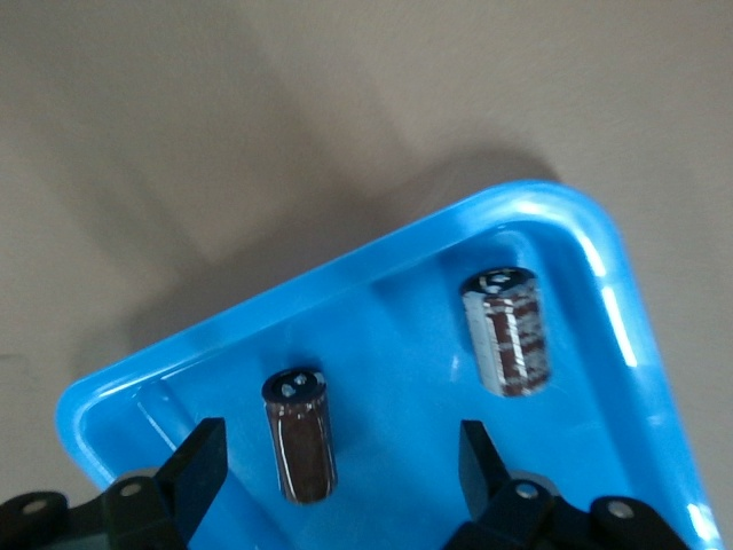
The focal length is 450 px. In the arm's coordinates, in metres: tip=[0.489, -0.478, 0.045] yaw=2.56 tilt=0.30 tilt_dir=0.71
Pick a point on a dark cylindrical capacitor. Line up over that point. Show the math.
Dark cylindrical capacitor: pixel (296, 406)
Spot straight below the gripper: (356, 372)
Error right in the picture ≈ -0.024 m
Error up in the picture ≈ -0.003 m
Picture right, in the arm's axes = (cos(yaw), sin(yaw)) = (cos(2.56), sin(2.56)) = (-0.836, 0.549)
Picture up, in the arm's axes = (-sin(yaw), cos(yaw)) = (-0.549, -0.836)
Move = error right × picture right + error up × picture up = -0.024 × (-0.836, 0.549) + (-0.003) × (-0.549, -0.836) = (0.022, -0.011) m
Target = tip + move = (0.489, -0.478) + (0.022, -0.011) = (0.511, -0.489) m
Length of the move = √(0.022² + (-0.011)²) = 0.025 m
Lined up to begin with (within 0.02 m)? 0.025 ≥ 0.02, so no
